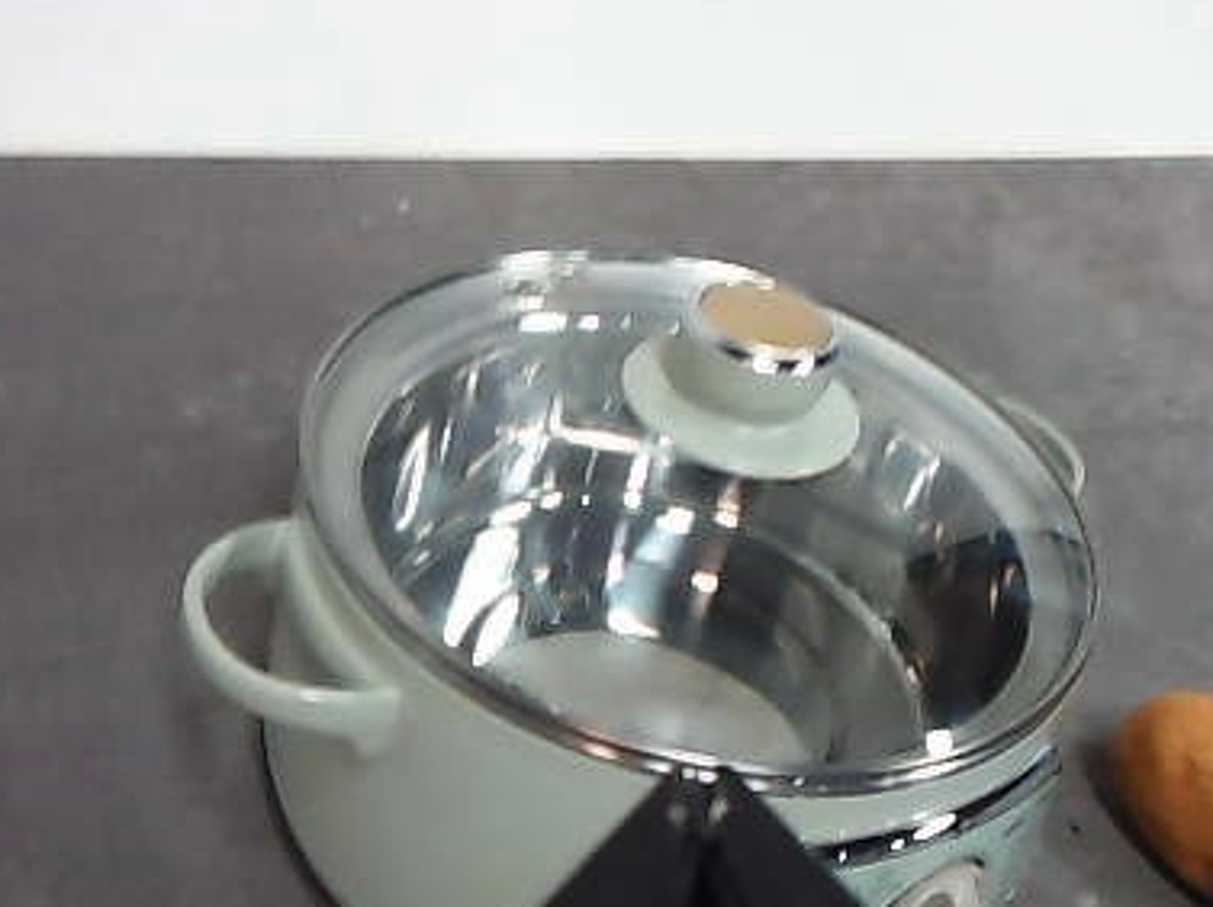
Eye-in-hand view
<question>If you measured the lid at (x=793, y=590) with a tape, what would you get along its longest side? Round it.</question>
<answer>24 cm</answer>
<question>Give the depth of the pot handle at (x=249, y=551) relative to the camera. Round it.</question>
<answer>39 cm</answer>
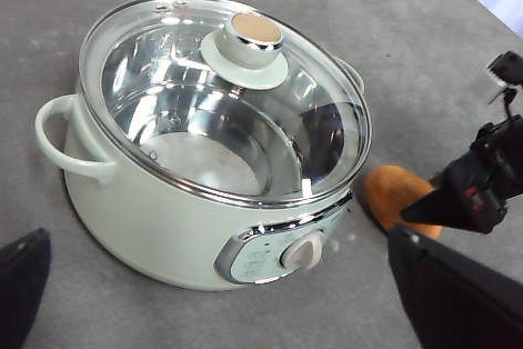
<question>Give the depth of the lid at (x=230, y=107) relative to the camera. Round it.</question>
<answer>51 cm</answer>
